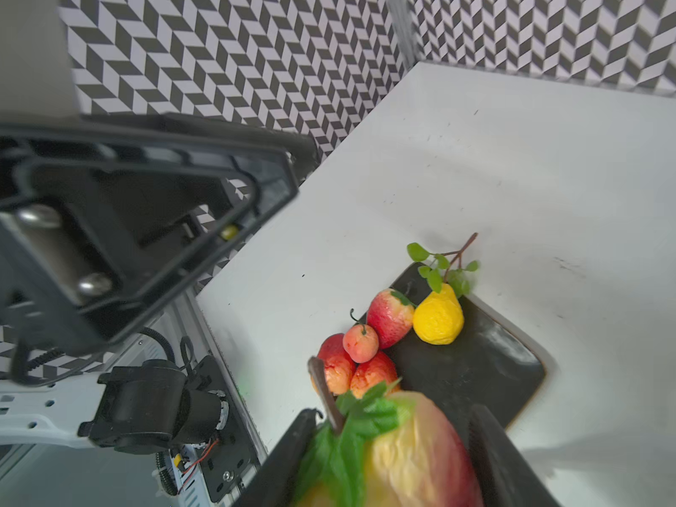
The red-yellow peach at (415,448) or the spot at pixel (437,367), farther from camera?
The spot at pixel (437,367)
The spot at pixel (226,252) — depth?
102 mm
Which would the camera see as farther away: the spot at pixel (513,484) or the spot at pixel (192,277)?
The spot at pixel (192,277)
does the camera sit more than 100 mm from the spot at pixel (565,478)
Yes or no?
Yes
